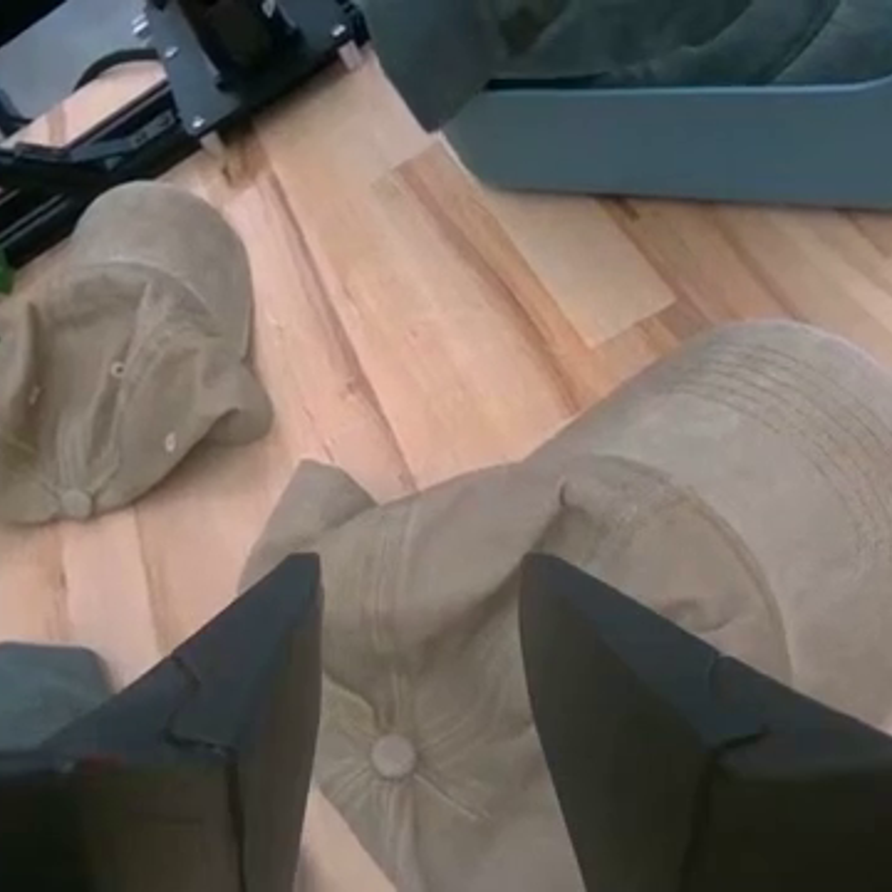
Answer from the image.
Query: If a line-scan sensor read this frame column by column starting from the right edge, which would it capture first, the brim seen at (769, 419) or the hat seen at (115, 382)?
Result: the brim
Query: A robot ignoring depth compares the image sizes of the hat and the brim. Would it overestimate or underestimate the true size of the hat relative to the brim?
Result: underestimate
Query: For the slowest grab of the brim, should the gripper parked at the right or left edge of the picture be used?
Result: left
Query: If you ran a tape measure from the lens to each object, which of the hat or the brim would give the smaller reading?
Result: the brim
